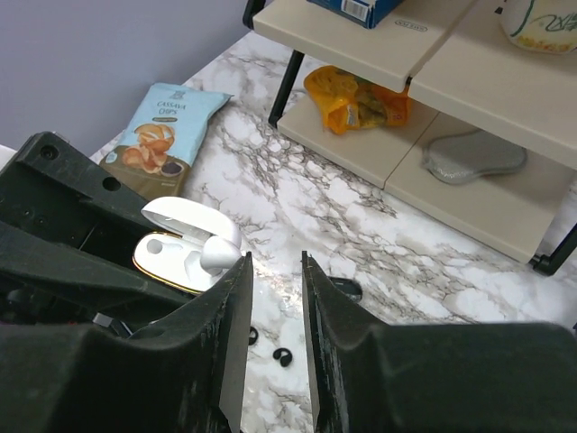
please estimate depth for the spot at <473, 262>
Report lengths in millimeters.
518 millimetres
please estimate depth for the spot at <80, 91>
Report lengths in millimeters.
666 millimetres
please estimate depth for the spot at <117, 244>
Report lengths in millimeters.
219 millimetres
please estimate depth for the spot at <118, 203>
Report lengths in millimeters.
191 millimetres
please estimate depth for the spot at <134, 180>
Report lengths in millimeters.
641 millimetres
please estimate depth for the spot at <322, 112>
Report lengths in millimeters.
606 millimetres
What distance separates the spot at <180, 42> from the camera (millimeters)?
761 millimetres
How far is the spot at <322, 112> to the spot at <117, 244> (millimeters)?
463 millimetres
